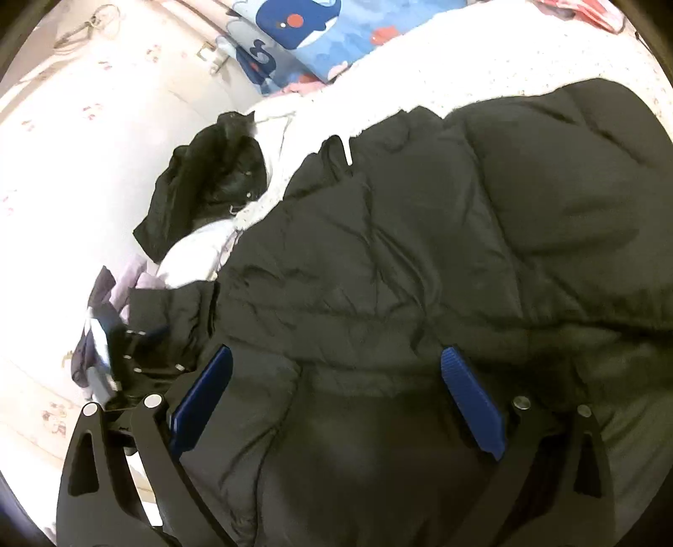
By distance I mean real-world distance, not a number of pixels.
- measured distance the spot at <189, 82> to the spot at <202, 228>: 34 inches
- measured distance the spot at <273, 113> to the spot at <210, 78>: 21 inches
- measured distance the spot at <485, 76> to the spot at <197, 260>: 28 inches
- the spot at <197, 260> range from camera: 22 inches
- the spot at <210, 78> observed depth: 32 inches
